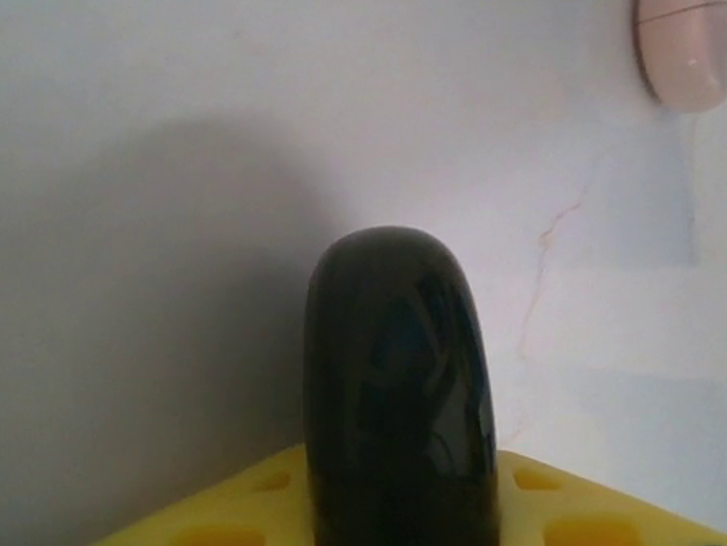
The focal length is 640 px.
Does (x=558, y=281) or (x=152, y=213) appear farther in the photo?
(x=558, y=281)

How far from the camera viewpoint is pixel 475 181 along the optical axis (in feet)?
0.439

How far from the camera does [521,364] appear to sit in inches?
5.70

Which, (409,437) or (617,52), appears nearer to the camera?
(409,437)

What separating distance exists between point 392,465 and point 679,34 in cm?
17.7

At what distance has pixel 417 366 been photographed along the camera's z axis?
0.064m

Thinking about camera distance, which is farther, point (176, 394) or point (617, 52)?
point (617, 52)

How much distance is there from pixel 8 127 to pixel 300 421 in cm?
5.7

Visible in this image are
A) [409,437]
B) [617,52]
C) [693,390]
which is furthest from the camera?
[693,390]

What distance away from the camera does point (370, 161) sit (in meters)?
0.112

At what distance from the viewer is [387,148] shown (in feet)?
0.377

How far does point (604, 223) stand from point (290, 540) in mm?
140

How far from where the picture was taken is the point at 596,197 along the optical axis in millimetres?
173

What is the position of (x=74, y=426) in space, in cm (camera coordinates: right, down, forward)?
(-3.4, 1.8, 7.7)

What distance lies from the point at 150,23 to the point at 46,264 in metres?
0.034

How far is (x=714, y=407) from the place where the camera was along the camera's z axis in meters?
0.242

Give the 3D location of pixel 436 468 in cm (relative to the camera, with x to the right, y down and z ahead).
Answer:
(0.7, 1.9, 6.3)

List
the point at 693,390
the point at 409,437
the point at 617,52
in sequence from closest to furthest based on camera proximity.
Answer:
1. the point at 409,437
2. the point at 617,52
3. the point at 693,390

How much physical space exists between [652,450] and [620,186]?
0.084m

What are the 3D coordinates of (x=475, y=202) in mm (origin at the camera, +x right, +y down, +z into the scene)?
(24, -15, 134)

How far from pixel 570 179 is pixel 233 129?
10.1 centimetres

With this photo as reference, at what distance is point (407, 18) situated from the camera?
12.0cm

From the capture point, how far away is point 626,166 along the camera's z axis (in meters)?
0.189
